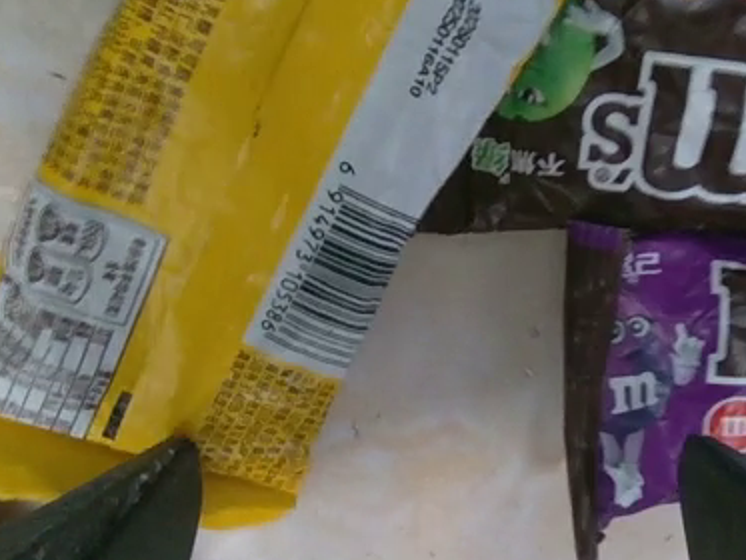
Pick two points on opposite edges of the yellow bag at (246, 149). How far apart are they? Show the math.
Real span ≈ 5.0 cm
Opposite edges: (93, 60), (405, 241)
Span in the image = √((405 − 93)² + (241 − 60)²) = 361 px
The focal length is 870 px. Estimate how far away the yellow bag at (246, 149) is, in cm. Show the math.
Depth = focal length × real span / span in the image = 870 × 5.0 / 361 = 12.0 cm
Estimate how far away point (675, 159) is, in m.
0.143
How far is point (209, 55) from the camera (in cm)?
11.9
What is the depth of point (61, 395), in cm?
13.7
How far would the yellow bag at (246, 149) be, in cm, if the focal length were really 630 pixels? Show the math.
Depth = focal length × real span / span in the image = 630 × 5.0 / 361 = 8.7 cm
